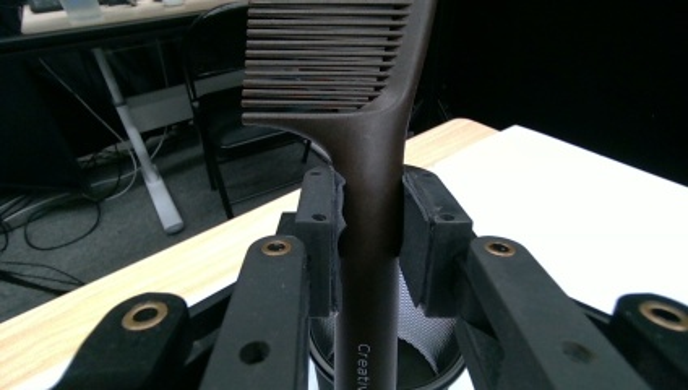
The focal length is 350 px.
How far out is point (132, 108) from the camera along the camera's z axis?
52.90 inches

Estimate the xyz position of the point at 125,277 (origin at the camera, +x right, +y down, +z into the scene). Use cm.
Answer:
(-22.0, 8.2, 35.2)

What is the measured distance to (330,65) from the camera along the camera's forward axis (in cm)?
8.3

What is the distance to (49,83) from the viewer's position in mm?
1348

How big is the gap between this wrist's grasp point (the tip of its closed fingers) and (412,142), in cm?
45.7

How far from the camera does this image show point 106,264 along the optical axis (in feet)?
3.959

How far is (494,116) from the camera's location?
1.307 meters

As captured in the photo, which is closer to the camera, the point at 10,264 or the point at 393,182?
the point at 393,182

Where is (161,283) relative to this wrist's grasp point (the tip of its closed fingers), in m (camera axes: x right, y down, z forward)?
(-0.189, 0.085, 0.232)

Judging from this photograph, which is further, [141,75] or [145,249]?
[141,75]

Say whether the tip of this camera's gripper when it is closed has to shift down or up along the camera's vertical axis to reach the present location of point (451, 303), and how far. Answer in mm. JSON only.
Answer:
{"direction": "down", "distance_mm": 23}

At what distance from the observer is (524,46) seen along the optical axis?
1120 mm

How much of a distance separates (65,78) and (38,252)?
66.6 centimetres

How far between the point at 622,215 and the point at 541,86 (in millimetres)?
892

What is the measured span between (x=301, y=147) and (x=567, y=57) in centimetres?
114.0

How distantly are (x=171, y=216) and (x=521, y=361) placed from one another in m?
1.461

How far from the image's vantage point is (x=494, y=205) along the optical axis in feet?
1.294

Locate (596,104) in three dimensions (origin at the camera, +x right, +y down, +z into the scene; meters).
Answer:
(0.727, -0.260, 1.007)

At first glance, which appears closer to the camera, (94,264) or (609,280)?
(609,280)

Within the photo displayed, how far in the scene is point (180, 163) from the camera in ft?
5.528

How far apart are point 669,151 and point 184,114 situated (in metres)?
1.641

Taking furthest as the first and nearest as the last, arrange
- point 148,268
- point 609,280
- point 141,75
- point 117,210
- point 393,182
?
1. point 141,75
2. point 117,210
3. point 148,268
4. point 609,280
5. point 393,182

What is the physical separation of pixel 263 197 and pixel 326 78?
139.9 cm

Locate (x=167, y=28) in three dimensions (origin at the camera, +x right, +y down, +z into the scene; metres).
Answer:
(-0.408, -0.385, 0.809)

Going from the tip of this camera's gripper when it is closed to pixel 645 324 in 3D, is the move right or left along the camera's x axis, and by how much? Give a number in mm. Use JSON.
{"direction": "right", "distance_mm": 38}

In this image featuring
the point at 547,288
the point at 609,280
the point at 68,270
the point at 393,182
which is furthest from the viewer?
the point at 68,270

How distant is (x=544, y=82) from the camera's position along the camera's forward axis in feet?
3.627
